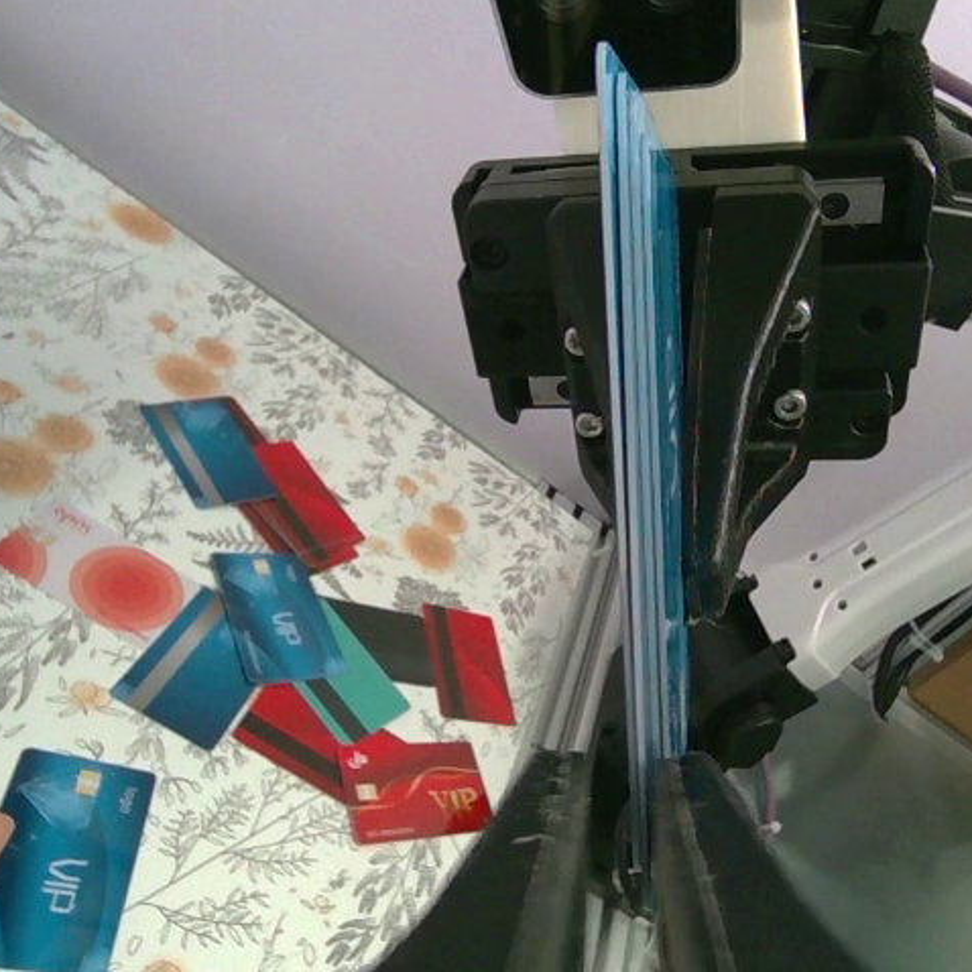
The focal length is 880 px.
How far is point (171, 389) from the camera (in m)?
0.564
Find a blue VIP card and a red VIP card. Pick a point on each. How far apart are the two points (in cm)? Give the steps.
Blue VIP card: pixel (47, 883), depth ~ 33.5 cm
Red VIP card: pixel (413, 785), depth ~ 46.7 cm
Gap across the image ~ 11.3 cm
Depth gap = 46.7 - 33.5 = 13.2 cm
Distance = sqrt(gap across the image**2 + depth gap**2) = sqrt(11.3**2 + 13.2**2) = 17.4 cm
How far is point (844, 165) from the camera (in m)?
0.179
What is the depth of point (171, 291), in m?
0.635
